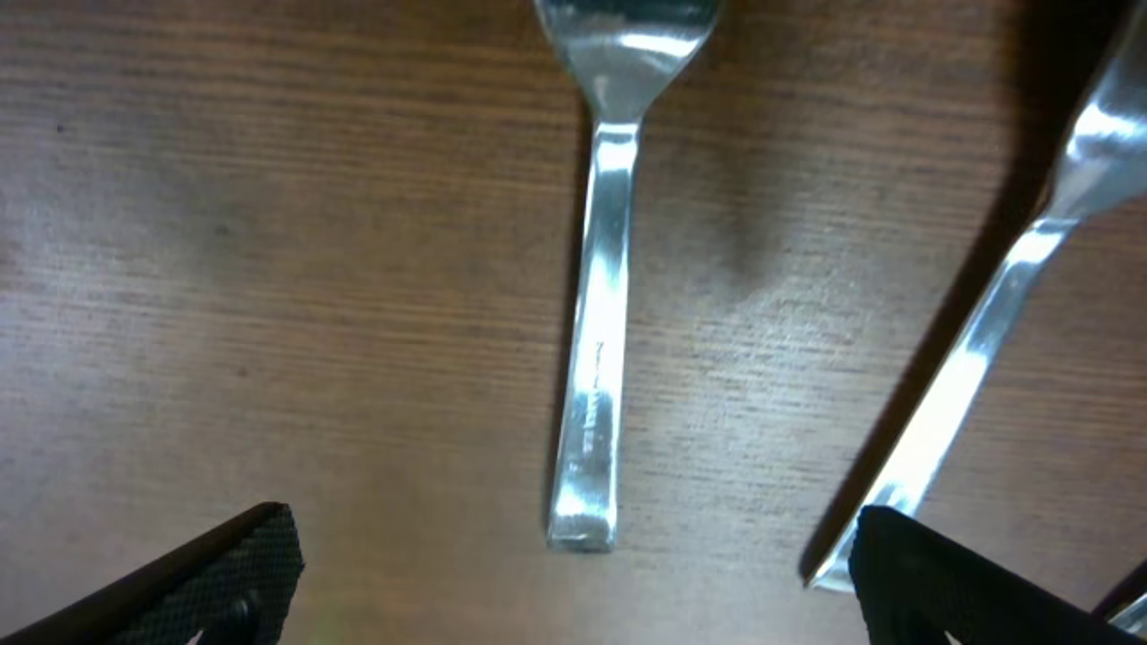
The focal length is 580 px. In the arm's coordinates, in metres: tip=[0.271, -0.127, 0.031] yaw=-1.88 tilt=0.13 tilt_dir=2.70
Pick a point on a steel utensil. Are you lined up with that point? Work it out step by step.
Steel utensil: at (1004, 323)
Going straight down, the gripper lands at: (571, 383)
Offset right in the image ≈ 0.086 m
Offset up in the image ≈ 0.019 m
Image right, in the arm's axes = (cos(yaw), sin(yaw)) = (cos(-1.88), sin(-1.88)) = (-0.304, -0.953)
Image up, in the arm's axes = (-sin(yaw), cos(yaw)) = (0.953, -0.304)
Move = offset right · image right + offset up · image up = 0.086 · (-0.304, -0.953) + 0.019 · (0.953, -0.304) = (-0.008, -0.088) m
Target = tip + move = (0.271, -0.127) + (-0.008, -0.088) = (0.263, -0.215) m
Length of the move = √((-0.008)² + (-0.088)²) = 0.088 m
Lined up (within 0.02 m)? 0.088 ≥ 0.02, so no
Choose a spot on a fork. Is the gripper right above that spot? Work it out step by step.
Fork: at (601, 323)
Going straight down, the gripper lands at: (571, 383)
Offset right in the image ≈ 0.006 m
Offset up in the image ≈ 0.017 m
Image right, in the arm's axes = (cos(yaw), sin(yaw)) = (cos(-1.88), sin(-1.88)) = (-0.304, -0.953)
Image up, in the arm's axes = (-sin(yaw), cos(yaw)) = (0.953, -0.304)
Move = offset right · image right + offset up · image up = 0.006 · (-0.304, -0.953) + 0.017 · (0.953, -0.304) = (0.014, -0.011) m
Target = tip + move = (0.271, -0.127) + (0.014, -0.011) = (0.285, -0.138) m
Length of the move = √(0.014² + (-0.011)²) = 0.018 m
Lined up (within 0.02 m)? 0.018 < 0.02, so yes
